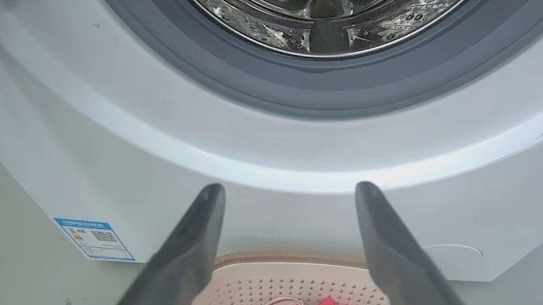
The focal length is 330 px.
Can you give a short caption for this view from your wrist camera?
Gripper facing a front-load washing machine
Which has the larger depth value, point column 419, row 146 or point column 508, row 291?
Farther: point column 508, row 291
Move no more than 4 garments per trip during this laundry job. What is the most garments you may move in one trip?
4 garments
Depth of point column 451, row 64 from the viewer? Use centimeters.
It's 24.4 centimeters away.
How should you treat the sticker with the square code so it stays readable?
Avoid scraping or peeling it with your gripper fingers.
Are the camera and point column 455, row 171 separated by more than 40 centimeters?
No
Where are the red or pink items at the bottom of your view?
In the perforated basket
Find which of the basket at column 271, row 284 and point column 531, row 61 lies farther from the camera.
Farther: the basket at column 271, row 284
